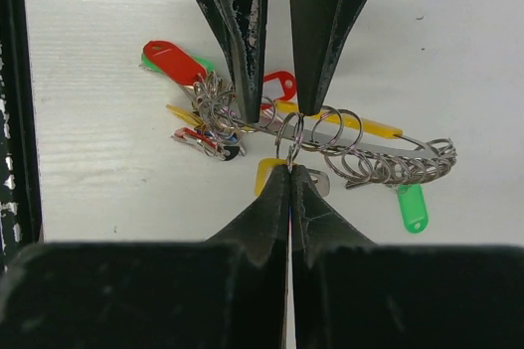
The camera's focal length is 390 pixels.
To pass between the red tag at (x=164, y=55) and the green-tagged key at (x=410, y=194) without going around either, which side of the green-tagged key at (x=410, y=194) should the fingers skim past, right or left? Left
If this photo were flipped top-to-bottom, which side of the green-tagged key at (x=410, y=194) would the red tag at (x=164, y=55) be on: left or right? Left
